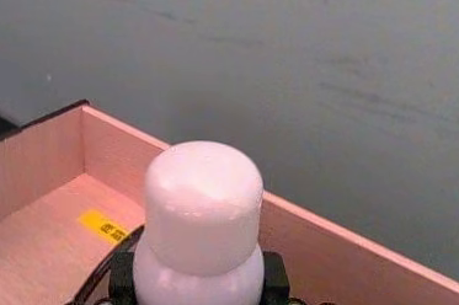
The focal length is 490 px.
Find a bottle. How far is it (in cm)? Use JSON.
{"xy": [197, 260], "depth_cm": 13.0}
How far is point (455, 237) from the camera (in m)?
0.296
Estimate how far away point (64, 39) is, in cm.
45.9
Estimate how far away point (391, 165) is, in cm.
30.5
